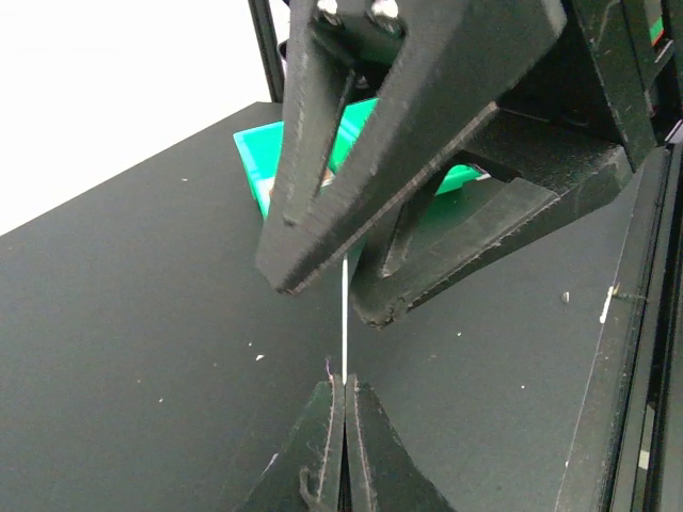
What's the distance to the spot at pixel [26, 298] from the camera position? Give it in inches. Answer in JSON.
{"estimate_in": 17.6}
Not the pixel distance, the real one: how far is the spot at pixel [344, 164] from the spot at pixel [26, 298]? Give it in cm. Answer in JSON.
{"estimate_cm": 50.4}
